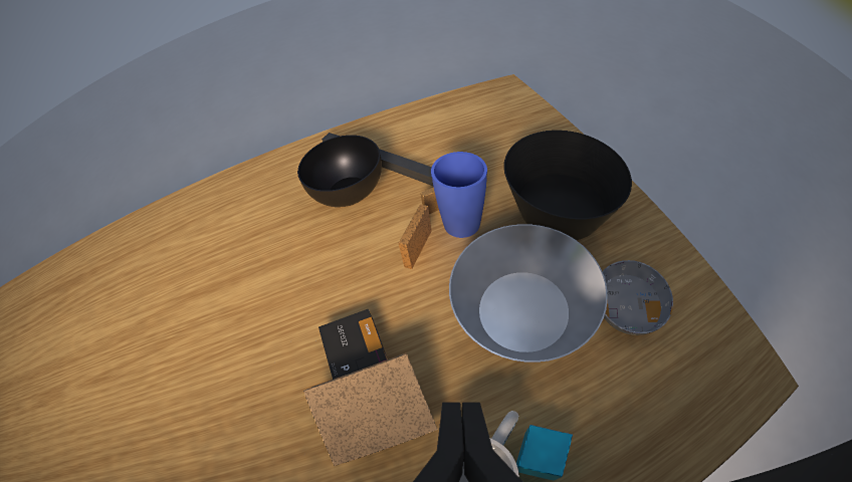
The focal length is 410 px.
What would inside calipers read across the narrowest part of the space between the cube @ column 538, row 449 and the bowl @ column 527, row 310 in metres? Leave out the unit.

0.056

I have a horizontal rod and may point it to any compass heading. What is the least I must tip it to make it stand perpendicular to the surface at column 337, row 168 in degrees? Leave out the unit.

42

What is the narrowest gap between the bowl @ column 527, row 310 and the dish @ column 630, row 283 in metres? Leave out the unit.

0.018

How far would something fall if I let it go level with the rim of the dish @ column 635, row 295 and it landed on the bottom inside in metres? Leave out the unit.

0.018

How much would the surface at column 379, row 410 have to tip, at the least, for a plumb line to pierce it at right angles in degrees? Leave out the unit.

26

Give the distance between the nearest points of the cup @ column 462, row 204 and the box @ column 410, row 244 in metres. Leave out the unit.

0.011

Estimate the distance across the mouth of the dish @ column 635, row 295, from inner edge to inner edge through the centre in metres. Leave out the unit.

0.091

